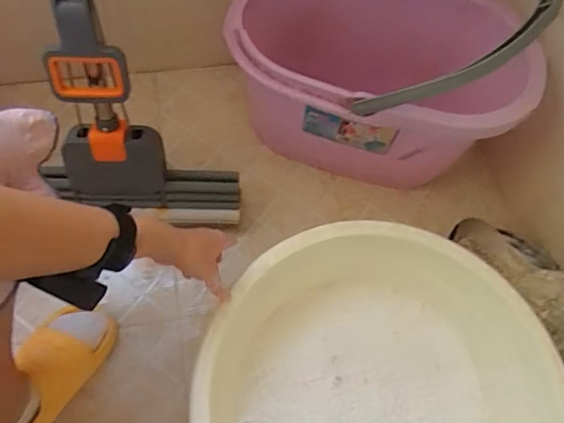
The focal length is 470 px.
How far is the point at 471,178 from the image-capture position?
0.865m

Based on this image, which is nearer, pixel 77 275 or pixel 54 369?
pixel 77 275

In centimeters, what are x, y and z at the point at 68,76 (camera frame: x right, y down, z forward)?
(-26.6, -16.8, 57.5)

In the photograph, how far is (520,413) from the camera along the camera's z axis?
1.948ft

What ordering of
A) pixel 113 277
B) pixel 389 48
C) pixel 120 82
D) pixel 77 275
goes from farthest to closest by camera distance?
1. pixel 389 48
2. pixel 113 277
3. pixel 120 82
4. pixel 77 275

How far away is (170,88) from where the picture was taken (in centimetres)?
88.2

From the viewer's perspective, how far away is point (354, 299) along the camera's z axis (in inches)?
26.64

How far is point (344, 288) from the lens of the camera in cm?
67.5

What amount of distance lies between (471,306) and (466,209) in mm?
247

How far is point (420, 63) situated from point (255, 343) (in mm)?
584

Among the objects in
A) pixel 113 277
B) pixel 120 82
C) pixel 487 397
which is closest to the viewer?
pixel 120 82

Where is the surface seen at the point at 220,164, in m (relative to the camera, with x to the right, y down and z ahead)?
(-0.110, -0.084, 0.829)

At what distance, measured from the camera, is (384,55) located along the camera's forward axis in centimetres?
86.5

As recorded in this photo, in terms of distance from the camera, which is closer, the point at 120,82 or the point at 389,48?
the point at 120,82

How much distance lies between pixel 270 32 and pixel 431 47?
0.947ft

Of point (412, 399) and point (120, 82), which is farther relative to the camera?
point (412, 399)

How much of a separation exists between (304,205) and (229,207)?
0.483ft

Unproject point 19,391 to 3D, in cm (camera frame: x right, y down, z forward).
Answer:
(-30.9, 21.2, 53.9)

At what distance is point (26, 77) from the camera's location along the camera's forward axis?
0.739 m

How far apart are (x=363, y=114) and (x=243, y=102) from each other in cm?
29.8

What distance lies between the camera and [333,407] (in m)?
0.642

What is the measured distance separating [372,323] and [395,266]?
92 mm

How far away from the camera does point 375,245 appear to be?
0.639 meters
